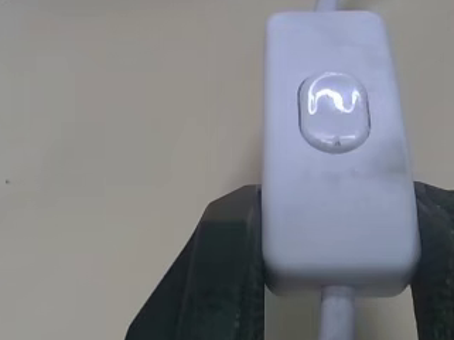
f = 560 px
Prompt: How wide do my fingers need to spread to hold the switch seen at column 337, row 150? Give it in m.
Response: 0.022 m.

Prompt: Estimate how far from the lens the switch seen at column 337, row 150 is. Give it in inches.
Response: 3.4 in.

